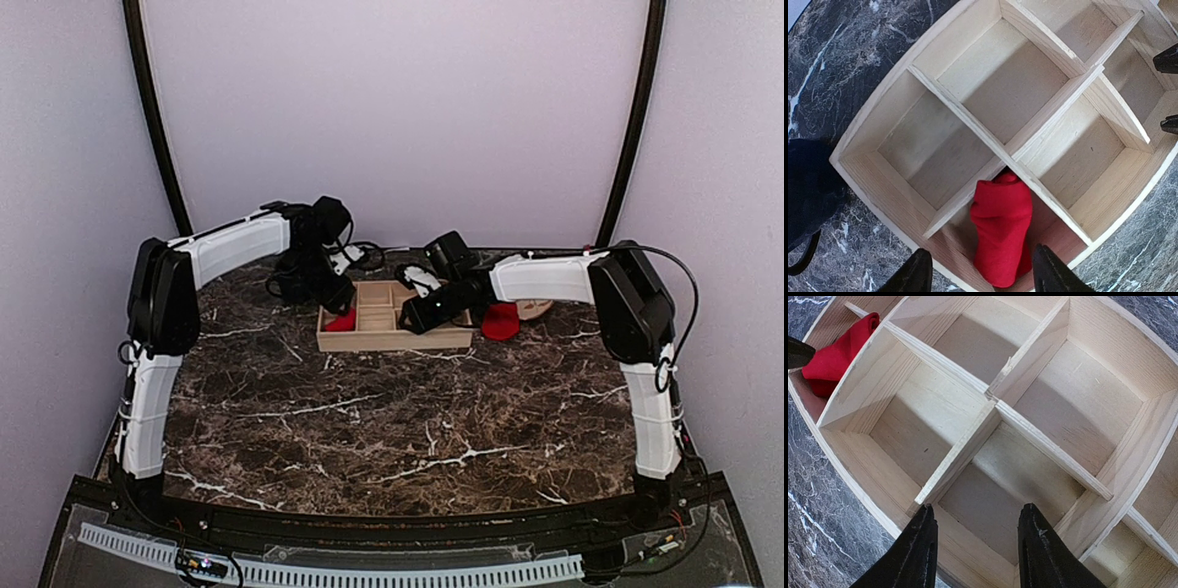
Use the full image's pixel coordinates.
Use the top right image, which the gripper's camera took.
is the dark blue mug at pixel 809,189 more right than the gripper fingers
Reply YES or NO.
NO
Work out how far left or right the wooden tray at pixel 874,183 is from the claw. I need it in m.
left by 0.070 metres
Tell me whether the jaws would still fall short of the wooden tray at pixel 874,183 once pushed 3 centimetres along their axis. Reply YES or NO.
YES
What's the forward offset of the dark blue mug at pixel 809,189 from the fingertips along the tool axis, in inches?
1.3 inches
